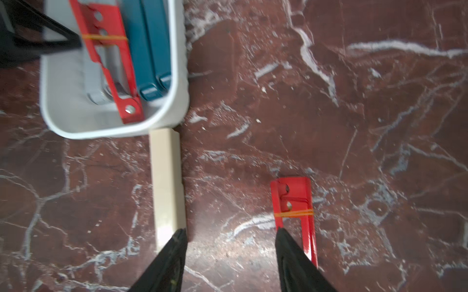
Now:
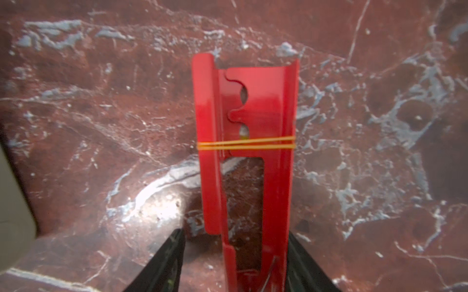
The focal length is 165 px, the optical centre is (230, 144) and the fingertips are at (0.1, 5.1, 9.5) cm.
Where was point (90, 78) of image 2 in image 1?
[224, 173]
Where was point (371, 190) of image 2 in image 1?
[358, 246]
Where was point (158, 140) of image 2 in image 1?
[249, 203]
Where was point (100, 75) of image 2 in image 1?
[228, 172]
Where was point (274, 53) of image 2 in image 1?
[304, 172]
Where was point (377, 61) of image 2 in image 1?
[354, 180]
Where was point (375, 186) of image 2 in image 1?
[359, 243]
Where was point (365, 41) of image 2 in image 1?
[347, 170]
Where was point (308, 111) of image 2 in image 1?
[320, 199]
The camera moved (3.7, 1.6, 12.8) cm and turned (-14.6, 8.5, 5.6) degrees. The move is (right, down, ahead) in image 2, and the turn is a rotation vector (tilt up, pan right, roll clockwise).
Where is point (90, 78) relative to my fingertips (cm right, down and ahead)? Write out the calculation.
Same point in image 1: (224, 173)
Lens distortion: small
With the camera's turn undone = (224, 173) rotated by (14.6, -8.5, -5.6) degrees = (200, 132)
Shift in x = 200 − 90 = 110 px
Pixels from centre = 200 − 230 = -30 px
Depth = (focal length × move right − pixels from centre × move ahead) ÷ shift = (165 × 3.7 − (-30) × 12.8) ÷ 110 = (610.5 − (-384)) ÷ 110 = 994.5 ÷ 110 = 9.0 cm
Right of the camera ≈ -7.7 cm
Down from the camera ≈ -3.4 cm
From the fingertips = (right, down, depth) − fingertips = (-7.7, -3.4, 9.0) − (0.1, 5.1, 9.5) = (-7.8, -8.5, -0.5) cm
Would closing now pinch that exact spot? no
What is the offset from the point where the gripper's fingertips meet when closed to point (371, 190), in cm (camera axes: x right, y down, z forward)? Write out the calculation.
Same point in image 1: (358, 246)
Lens distortion: small
With the camera's turn undone = (358, 246) rotated by (14.6, -8.5, -5.6) degrees = (318, 180)
Shift in x = 318 − 371 = -53 px
Pixels from centre = 318 − 230 = 88 px
Depth = (focal length × move right − pixels from centre × move ahead) ÷ shift = (165 × 3.7 − 88 × 12.8) ÷ (-53) = (610.5 − 1126.4) ÷ (-53) = -515.9 ÷ (-53) = 9.7 cm
Right of the camera ≈ 8.4 cm
Down from the camera ≈ 2.6 cm
From the fingertips = (right, down, depth) − fingertips = (8.4, 2.6, 9.7) − (0.1, 5.1, 9.5) = (8.3, -2.5, 0.2) cm
Would closing now pinch that exact spot? no
